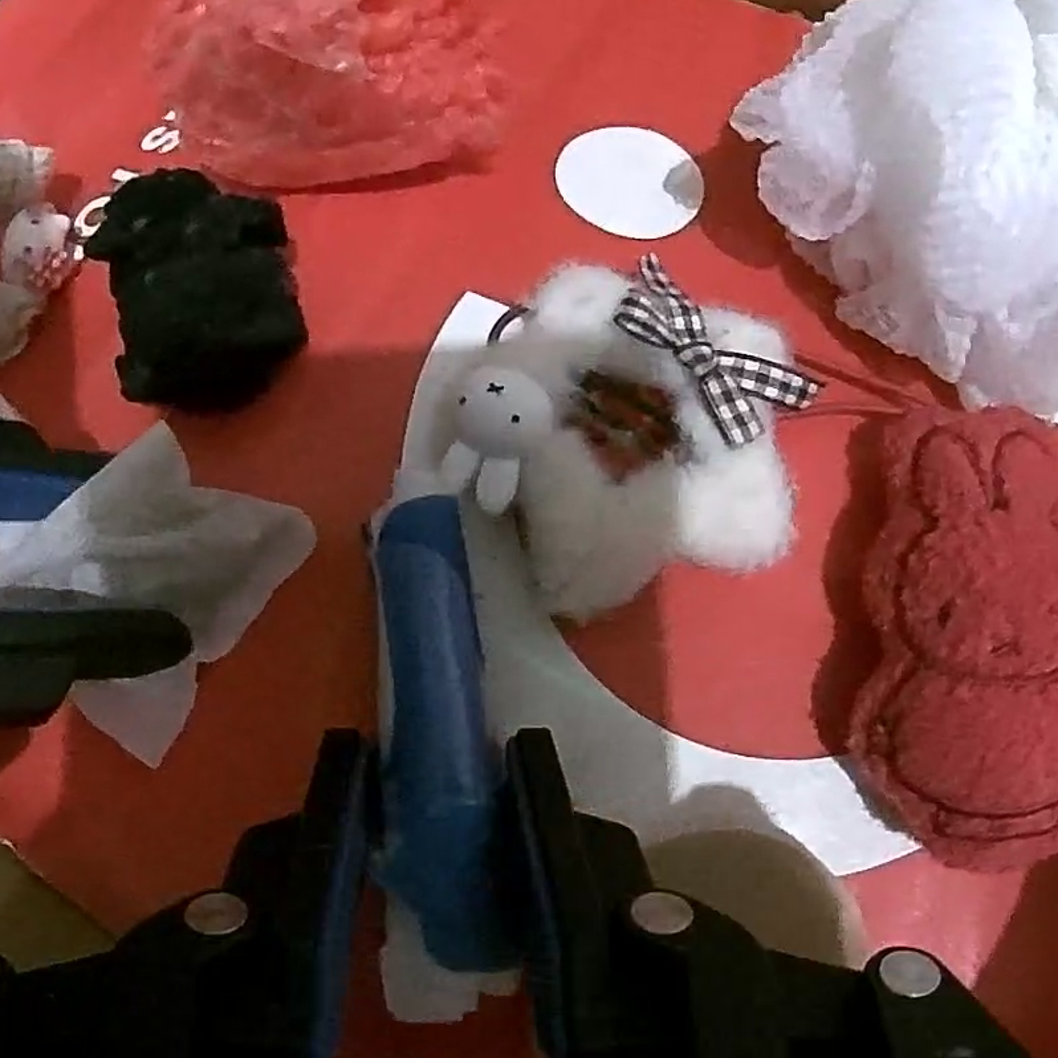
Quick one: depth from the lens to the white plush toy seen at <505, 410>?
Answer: 0.12 m
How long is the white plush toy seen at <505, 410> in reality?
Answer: 0.02 m
